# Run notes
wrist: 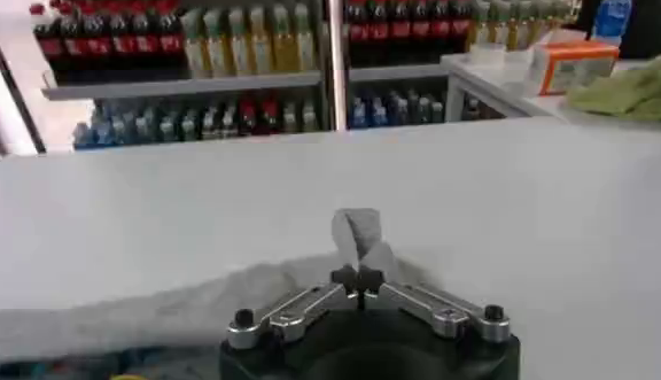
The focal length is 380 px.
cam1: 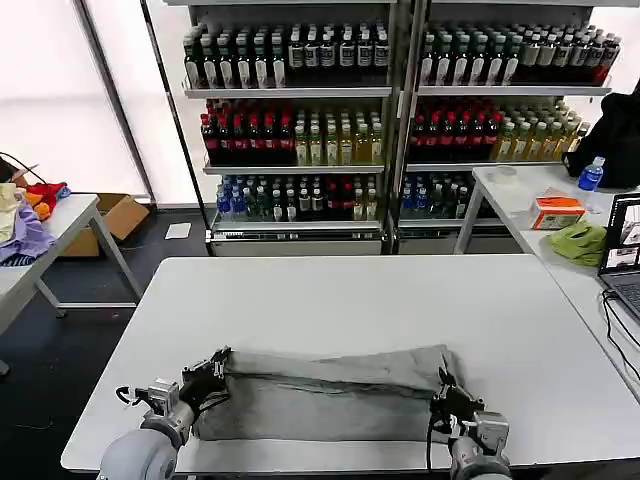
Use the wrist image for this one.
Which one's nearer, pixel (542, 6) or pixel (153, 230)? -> pixel (153, 230)
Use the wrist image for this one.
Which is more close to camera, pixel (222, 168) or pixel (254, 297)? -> pixel (254, 297)
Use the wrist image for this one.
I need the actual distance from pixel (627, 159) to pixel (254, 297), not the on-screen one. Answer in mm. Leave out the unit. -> 525
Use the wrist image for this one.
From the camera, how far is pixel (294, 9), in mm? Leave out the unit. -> 1263
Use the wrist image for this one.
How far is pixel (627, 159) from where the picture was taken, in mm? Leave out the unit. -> 501
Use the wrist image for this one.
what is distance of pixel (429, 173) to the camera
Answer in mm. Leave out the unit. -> 486
